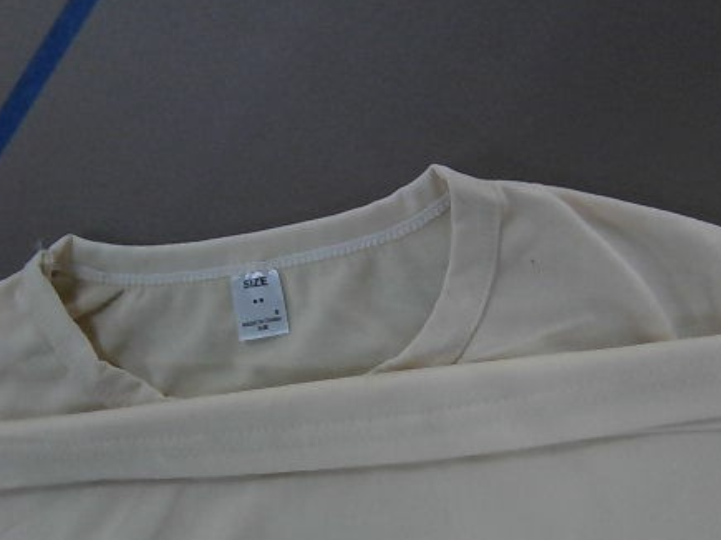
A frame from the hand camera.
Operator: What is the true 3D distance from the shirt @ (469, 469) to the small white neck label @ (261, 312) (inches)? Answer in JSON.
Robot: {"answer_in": 4.2}
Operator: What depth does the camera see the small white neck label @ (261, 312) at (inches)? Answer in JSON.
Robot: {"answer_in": 12.2}
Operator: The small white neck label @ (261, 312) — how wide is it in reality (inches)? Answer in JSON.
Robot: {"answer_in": 0.8}
